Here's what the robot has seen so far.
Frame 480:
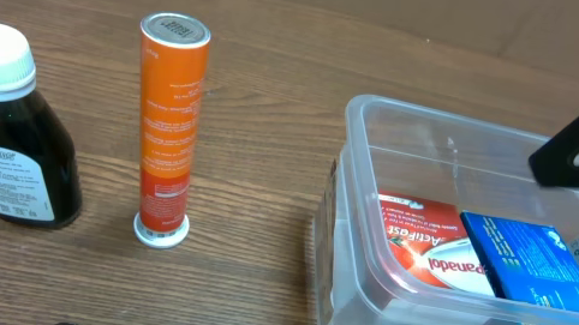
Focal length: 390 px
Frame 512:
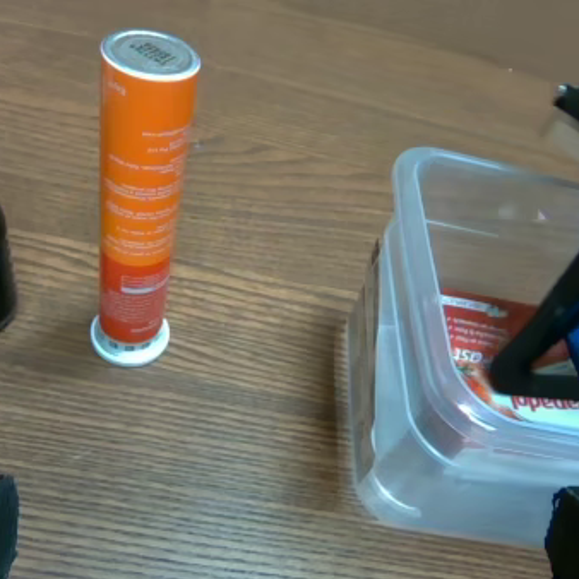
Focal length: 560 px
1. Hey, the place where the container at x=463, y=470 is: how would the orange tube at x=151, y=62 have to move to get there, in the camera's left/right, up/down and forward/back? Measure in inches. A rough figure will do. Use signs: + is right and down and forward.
(+3, +4, +0)
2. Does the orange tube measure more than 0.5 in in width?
Yep
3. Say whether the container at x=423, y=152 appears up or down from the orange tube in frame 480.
down
